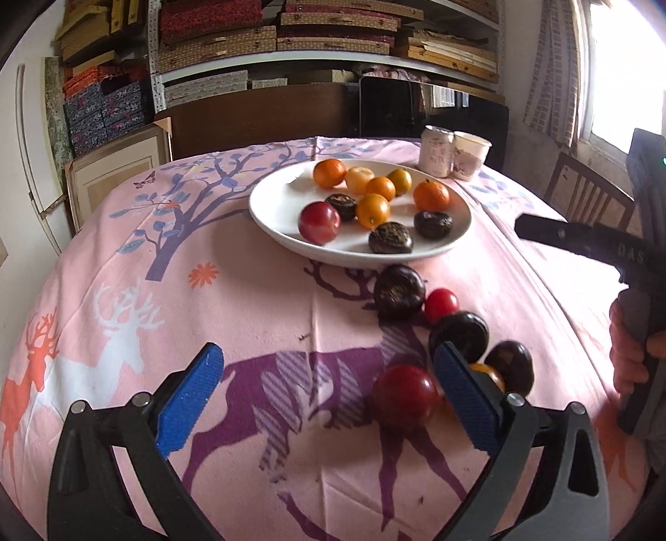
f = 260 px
> what depth is the spot at (442, 372) at
100 mm
> camera to the spot at (391, 186) distance pls
304 mm
> In this photo, does the spot at (182, 216) lie less than 530 mm from the point the shot was taken from?
yes
> Which one is farther, camera-wise: the spot at (401, 197) or the spot at (336, 123)?
the spot at (336, 123)
> Compute the norm of the vector from the spot at (336, 123) to the spot at (391, 186).
956 mm
